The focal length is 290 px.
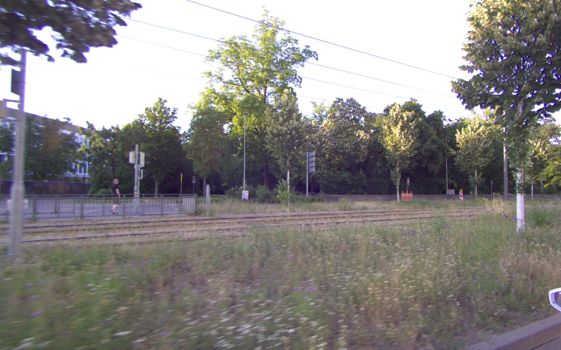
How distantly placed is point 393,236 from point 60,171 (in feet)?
182

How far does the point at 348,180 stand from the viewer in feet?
115

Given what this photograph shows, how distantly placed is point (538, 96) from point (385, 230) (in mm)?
4850

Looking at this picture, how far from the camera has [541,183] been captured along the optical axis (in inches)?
2334

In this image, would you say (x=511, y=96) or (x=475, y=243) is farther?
(x=511, y=96)

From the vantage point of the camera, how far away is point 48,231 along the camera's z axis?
835cm

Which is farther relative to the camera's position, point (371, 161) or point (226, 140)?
point (371, 161)

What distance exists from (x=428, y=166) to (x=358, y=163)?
31.1ft

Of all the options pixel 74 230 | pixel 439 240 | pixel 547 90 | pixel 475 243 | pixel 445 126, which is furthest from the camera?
pixel 445 126

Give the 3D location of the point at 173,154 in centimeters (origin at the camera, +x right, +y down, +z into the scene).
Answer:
(-1308, -237, 3566)

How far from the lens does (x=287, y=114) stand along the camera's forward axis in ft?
61.7

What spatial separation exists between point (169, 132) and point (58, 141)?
91.5 ft

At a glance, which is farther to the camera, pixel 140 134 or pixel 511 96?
pixel 140 134

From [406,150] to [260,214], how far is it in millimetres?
14009

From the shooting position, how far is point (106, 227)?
30.4ft

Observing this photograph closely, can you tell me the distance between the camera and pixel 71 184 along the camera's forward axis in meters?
49.4

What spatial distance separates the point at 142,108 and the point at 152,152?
17.1 feet

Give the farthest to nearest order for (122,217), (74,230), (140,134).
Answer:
(140,134) > (122,217) > (74,230)

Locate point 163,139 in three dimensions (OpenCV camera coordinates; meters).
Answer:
(-12.93, -3.81, 32.07)

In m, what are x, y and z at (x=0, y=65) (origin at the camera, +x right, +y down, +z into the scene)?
(-2.88, -1.09, 3.01)

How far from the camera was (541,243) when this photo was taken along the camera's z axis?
5.94 meters

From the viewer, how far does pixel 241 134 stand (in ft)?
107

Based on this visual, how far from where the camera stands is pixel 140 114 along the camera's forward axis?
112 ft
